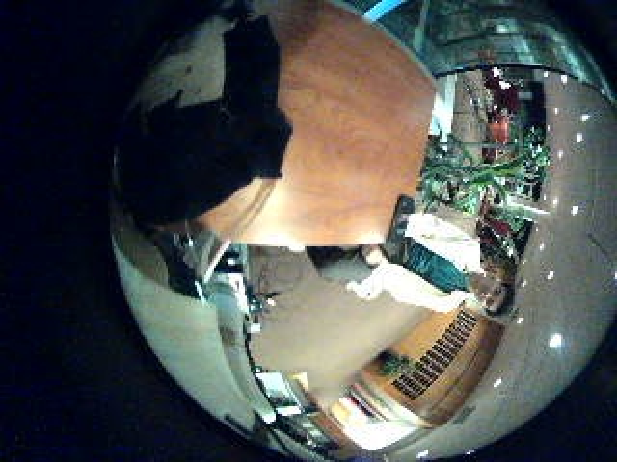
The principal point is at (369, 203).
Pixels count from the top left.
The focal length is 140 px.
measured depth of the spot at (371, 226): 39.3 centimeters
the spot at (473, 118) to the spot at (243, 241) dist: 414.4 centimeters
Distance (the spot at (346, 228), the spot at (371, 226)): 7.8 centimeters
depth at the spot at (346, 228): 34.3 centimeters
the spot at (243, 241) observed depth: 20.9 centimeters
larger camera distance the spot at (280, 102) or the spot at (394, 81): The spot at (394, 81)
